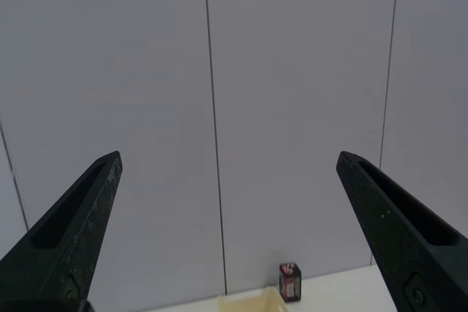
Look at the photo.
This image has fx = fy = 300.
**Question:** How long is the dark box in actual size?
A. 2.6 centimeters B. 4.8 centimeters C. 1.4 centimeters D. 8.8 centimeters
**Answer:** D.

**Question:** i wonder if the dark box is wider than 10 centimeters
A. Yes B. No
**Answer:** B.

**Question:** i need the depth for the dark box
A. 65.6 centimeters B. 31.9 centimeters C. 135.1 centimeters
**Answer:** A.

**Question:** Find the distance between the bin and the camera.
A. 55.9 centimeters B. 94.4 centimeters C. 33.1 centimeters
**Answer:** A.

